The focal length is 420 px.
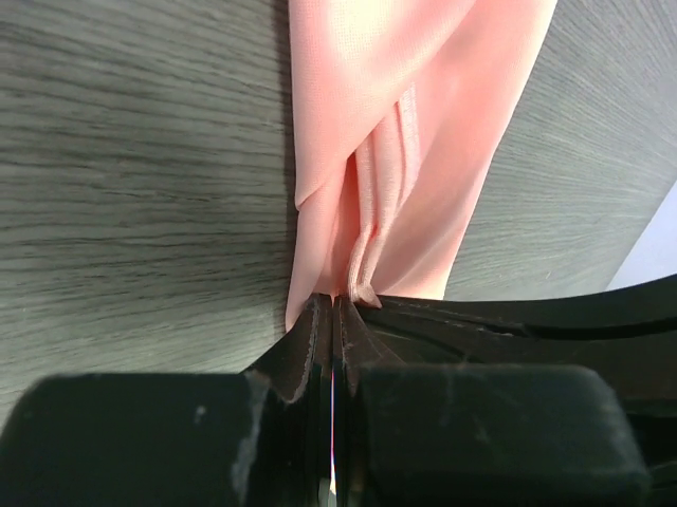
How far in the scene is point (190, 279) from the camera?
11.3 centimetres

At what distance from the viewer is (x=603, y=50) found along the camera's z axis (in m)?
0.21

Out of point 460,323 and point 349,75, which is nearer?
point 349,75

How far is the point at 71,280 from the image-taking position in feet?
0.30

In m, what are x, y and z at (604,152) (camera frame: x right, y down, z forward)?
(0.192, -0.075, 0.298)

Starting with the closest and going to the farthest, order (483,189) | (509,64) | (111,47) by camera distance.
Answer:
(111,47), (509,64), (483,189)

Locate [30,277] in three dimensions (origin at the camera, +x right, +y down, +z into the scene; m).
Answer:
(-0.064, 0.004, 0.085)

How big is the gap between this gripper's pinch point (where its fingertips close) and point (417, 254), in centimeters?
4.2

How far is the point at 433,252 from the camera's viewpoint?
0.17 metres

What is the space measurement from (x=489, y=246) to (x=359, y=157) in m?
0.14

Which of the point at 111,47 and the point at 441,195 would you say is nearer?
the point at 111,47

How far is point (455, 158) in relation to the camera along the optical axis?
15.6 centimetres

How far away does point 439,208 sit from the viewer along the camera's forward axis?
162 millimetres

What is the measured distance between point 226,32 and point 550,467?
0.09 meters

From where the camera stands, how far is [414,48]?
0.12 m

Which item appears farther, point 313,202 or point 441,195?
point 441,195

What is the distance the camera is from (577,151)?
0.26 metres

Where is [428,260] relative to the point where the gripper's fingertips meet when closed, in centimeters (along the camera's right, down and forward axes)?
(4.0, -1.6, 2.3)

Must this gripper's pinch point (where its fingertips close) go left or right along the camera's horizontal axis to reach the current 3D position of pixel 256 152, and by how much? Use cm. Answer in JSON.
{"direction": "left", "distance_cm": 1.8}

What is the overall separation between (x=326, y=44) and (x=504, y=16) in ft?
0.24

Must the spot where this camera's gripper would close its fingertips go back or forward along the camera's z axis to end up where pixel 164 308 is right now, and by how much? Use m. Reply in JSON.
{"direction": "back", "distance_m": 0.038}

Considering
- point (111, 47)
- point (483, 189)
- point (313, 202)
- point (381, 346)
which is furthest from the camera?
point (483, 189)

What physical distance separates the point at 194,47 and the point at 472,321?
10.6cm

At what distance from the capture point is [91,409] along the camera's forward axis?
3.2 centimetres

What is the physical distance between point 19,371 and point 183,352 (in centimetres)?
4.0

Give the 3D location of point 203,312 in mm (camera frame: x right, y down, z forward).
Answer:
(-40, 16, 121)

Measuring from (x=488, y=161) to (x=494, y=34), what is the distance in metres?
0.05
